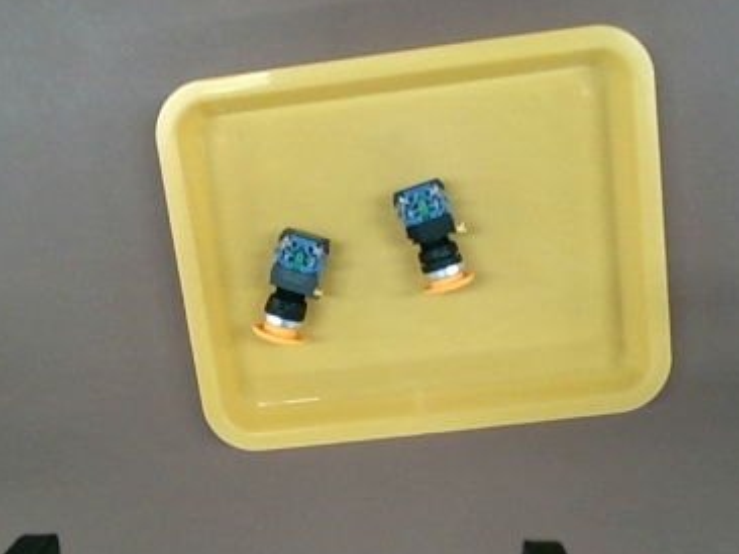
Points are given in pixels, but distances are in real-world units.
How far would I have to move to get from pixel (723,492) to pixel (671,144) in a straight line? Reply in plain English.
From pixel (723,492) to pixel (671,144) it is 26.4cm.
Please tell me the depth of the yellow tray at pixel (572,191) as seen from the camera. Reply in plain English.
The z-distance from the camera to the yellow tray at pixel (572,191) is 55.2cm.
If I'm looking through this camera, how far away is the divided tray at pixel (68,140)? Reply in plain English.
I can't answer that: there isn't a divided tray in the photo.
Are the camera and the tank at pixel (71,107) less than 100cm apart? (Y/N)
I can't spot any tank.
